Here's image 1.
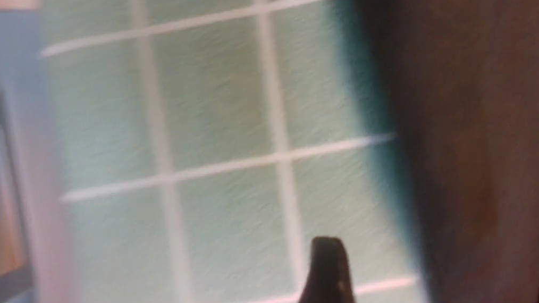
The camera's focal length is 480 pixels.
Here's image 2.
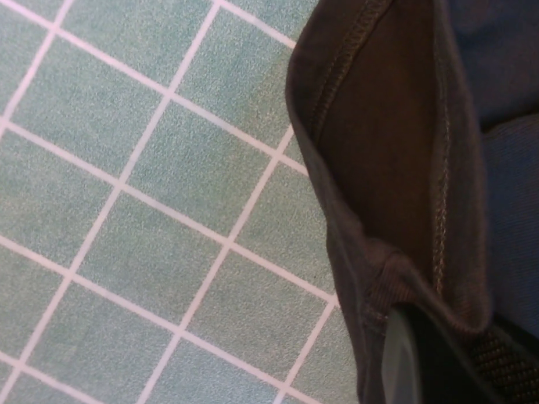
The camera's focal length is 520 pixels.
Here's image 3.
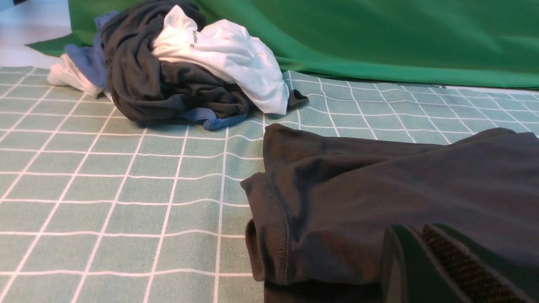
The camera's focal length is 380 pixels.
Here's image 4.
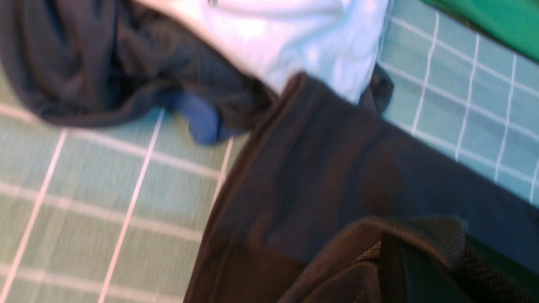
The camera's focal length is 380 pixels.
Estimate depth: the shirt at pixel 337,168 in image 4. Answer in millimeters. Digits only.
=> 269
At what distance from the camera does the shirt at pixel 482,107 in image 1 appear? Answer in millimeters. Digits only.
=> 160
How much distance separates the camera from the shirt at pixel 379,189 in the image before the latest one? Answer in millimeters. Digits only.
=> 319
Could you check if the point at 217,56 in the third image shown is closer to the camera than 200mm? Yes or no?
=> No
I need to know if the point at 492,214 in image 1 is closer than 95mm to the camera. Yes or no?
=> No
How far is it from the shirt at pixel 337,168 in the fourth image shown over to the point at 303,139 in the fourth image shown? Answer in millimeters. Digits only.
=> 34
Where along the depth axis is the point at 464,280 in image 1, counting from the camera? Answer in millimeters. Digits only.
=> 163
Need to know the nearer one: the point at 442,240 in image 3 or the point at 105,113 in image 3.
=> point at 442,240 in image 3
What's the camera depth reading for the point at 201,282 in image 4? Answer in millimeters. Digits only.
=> 235
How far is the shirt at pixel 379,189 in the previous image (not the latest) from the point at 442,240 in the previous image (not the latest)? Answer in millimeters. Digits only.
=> 222
